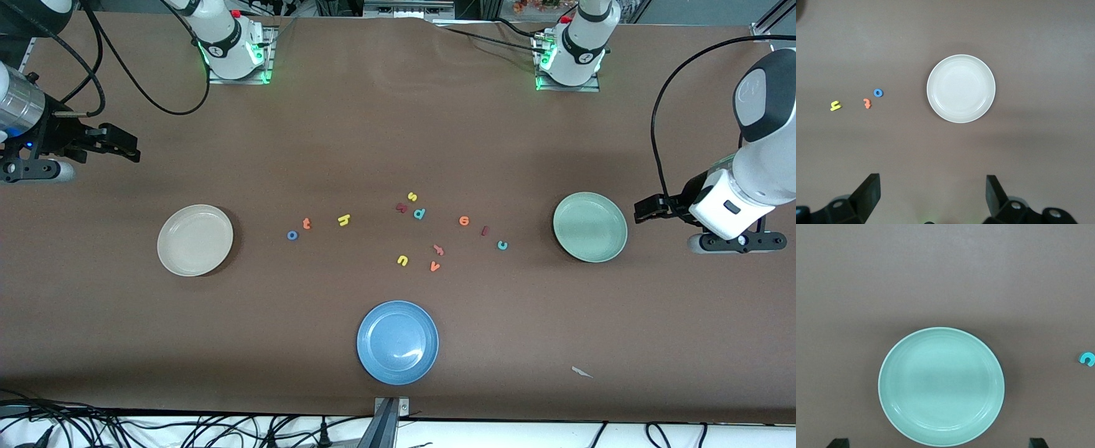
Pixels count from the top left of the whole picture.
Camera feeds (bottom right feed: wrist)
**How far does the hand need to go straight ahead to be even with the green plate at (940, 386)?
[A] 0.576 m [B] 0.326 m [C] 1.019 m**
B

